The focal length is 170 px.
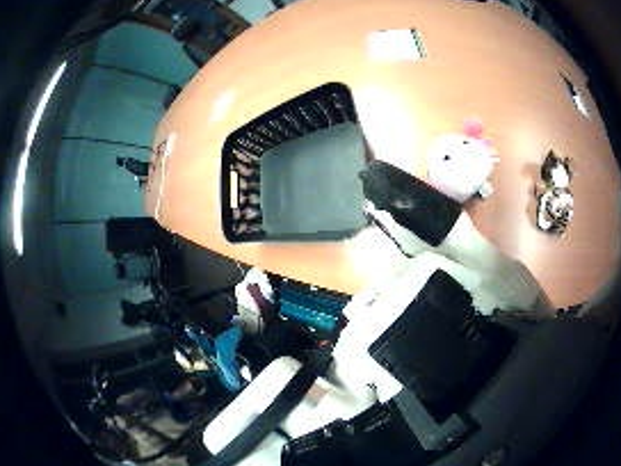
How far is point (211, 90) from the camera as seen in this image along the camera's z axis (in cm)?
72.4

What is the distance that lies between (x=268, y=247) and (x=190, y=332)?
54.0 centimetres

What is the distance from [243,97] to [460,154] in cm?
78.2

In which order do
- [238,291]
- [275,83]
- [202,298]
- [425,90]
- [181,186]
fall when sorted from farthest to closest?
1. [238,291]
2. [202,298]
3. [181,186]
4. [275,83]
5. [425,90]

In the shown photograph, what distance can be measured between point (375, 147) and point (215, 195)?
63.6 cm

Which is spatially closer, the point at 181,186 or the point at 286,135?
the point at 286,135

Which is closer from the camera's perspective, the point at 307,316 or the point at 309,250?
the point at 309,250

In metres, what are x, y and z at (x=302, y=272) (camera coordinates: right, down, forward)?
(-0.022, 0.110, 0.466)

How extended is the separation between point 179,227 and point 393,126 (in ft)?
3.873

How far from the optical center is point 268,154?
498mm

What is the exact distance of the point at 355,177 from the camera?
14.73 inches

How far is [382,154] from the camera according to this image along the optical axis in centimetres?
34.2

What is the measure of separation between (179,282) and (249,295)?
2.872 metres

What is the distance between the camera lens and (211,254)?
2197 mm

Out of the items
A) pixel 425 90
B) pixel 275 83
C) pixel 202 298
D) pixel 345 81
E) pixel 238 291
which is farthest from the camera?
pixel 238 291

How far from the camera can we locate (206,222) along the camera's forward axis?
713 millimetres

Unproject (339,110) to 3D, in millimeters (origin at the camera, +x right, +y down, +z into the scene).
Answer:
(63, -275, 330)

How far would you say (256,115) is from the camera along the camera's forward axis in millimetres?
527

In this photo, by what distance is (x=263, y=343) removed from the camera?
0.551 meters

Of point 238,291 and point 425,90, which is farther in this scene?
point 238,291

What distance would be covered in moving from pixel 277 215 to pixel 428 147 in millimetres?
420

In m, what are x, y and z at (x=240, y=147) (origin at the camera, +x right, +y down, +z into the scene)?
(-0.205, -0.249, 0.448)

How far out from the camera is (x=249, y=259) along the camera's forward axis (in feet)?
1.873
